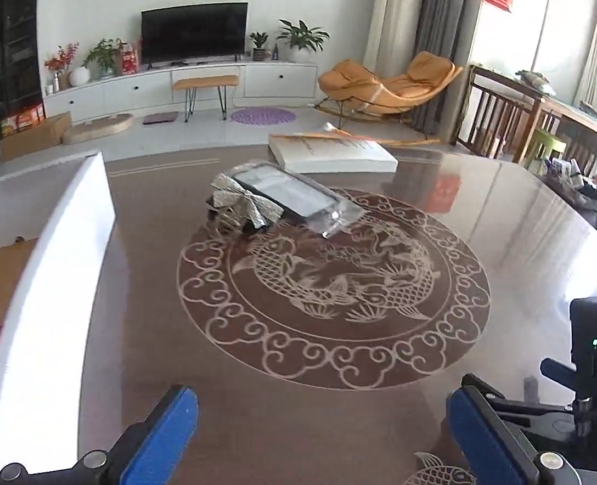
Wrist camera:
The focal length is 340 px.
* **the spot at pixel <300, 185> distance to camera:** 489 mm
* **the spot at pixel <245, 117> range from camera:** 2493 mm
* **distance camera to the spot at pixel <321, 270>:** 362 mm
